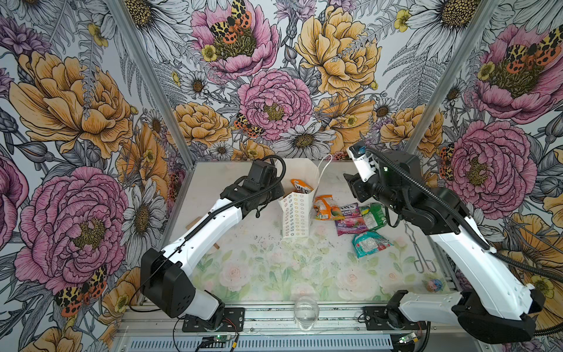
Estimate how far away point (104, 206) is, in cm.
68.7
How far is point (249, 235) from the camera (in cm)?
95.4
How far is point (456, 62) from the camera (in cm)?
85.0
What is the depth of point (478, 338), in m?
0.44
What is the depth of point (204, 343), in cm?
73.4
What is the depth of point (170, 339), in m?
0.71
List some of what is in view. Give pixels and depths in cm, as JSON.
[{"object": "clear glass bowl", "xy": [306, 309], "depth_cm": 78.9}, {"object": "orange snack packet", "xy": [325, 208], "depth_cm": 97.8}]
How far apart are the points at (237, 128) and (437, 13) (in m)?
0.89
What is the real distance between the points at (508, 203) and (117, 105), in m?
1.28
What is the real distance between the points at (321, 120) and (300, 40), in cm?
35.9
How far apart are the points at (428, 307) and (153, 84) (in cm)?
119.3
